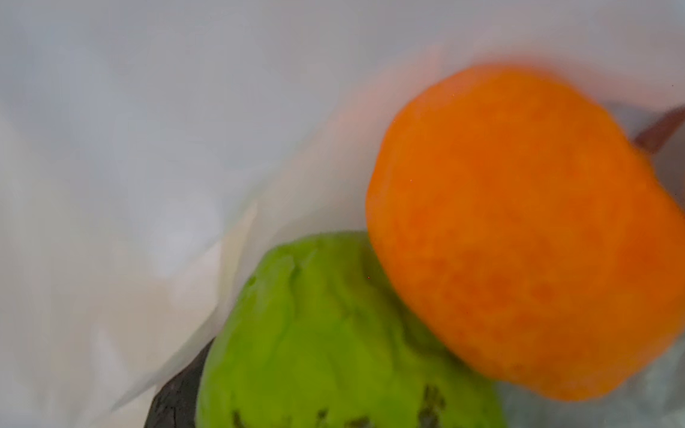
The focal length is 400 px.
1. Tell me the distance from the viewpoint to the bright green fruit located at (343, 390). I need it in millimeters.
64
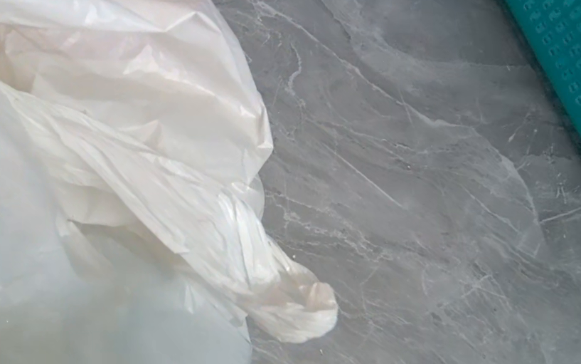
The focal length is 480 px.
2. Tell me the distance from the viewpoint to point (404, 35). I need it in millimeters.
415
